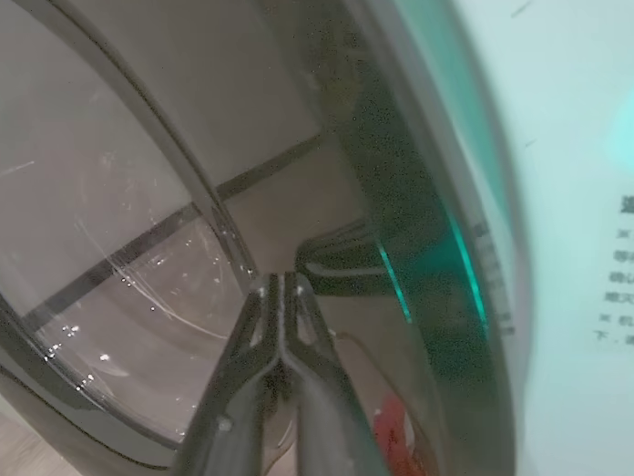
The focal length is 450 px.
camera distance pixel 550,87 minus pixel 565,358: -4.1 centimetres
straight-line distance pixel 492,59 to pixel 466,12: 1.4 centimetres
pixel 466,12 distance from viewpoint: 12.2 centimetres
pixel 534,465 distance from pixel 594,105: 15.9 centimetres
